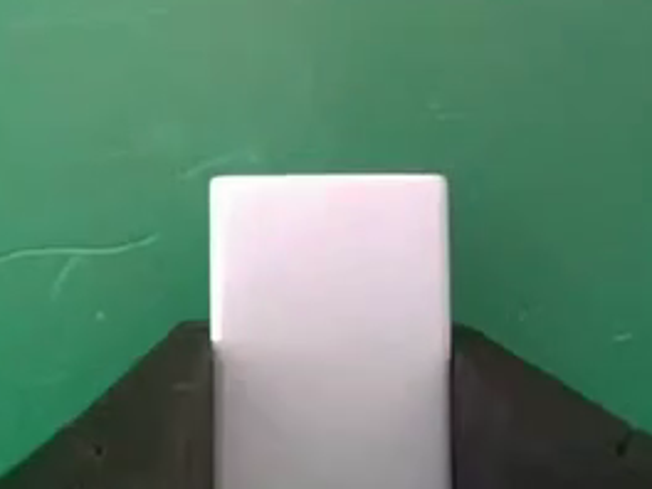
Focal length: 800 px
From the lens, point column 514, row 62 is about 0.11m away.
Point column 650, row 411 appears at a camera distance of 0.11m.
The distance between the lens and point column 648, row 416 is 0.11m.
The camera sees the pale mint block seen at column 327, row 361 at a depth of 0.09m.
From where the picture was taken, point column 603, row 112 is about 0.11m away.
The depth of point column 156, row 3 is 0.10m.
